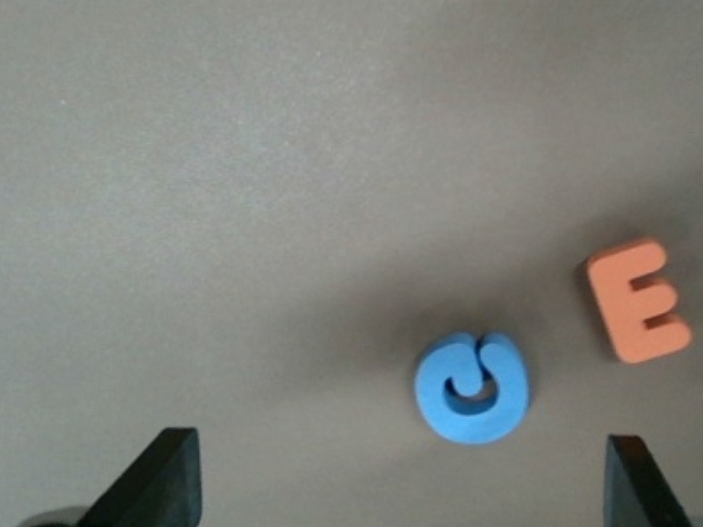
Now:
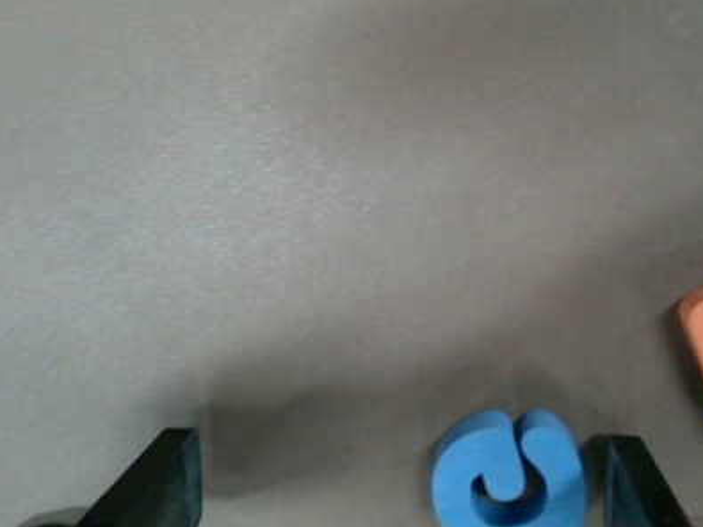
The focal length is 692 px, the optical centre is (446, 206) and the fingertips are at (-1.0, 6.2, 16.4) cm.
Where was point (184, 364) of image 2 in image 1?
[226, 287]
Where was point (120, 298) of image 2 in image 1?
[181, 238]
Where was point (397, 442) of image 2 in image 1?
[389, 351]
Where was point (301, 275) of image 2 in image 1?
[314, 227]
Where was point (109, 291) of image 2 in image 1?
[174, 232]
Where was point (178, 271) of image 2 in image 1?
[225, 219]
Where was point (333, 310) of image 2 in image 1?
[338, 252]
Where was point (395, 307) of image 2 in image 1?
[383, 252]
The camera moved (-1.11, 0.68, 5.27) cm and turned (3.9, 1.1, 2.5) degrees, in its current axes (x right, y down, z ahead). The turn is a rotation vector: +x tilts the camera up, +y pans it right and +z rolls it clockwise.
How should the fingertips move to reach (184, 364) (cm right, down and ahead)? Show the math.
Same point in image 1: (226, 287)
Lens distortion: small
Corrected for the turn = (226, 287) rotated by (-3.9, -1.1, -2.5) degrees = (214, 346)
Disparity in x = 214 − 184 = 30 px
Pixels from centre = 214 − 446 = -232 px
Depth = (focal length × move right − pixels from centre × move ahead) / disparity = (692 × (-1.11) − (-232) × 5.27) / 30 = (-768.12 − (-1222.64)) / 30 = 454.52 / 30 = 15.2 cm
Right of the camera = (x − centre x) × depth / focal length = (184 − 446) × 15.2 / 692 = -5.8 cm
Down from the camera = (y − centre y) × depth / focal length = (364 − 206) × 15.2 / 692 = 3.5 cm
Offset = (right, down, depth) − fingertips = (-5.8, 3.5, 15.2) − (-1.0, 6.2, 16.4) = (-4.8, -2.7, -1.2) cm
Between the fingers? no
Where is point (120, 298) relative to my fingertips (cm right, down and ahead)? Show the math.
Same point in image 1: (181, 238)
Lens distortion: small
Corrected for the turn = (181, 238) rotated by (-3.9, -1.1, -2.5) degrees = (167, 298)
Disparity in x = 167 − 120 = 47 px
Pixels from centre = 167 − 446 = -279 px
Depth = (focal length × move right − pixels from centre × move ahead) / disparity = (692 × (-1.11) − (-279) × 5.27) / 47 = (-768.12 − (-1470.33)) / 47 = 702.21 / 47 = 14.9 cm
Right of the camera = (x − centre x) × depth / focal length = (120 − 446) × 14.9 / 692 = -7.0 cm
Down from the camera = (y − centre y) × depth / focal length = (298 − 206) × 14.9 / 692 = 2.0 cm
Offset = (right, down, depth) − fingertips = (-7.0, 2.0, 14.9) − (-1.0, 6.2, 16.4) = (-6.0, -4.2, -1.5) cm
Between the fingers? no
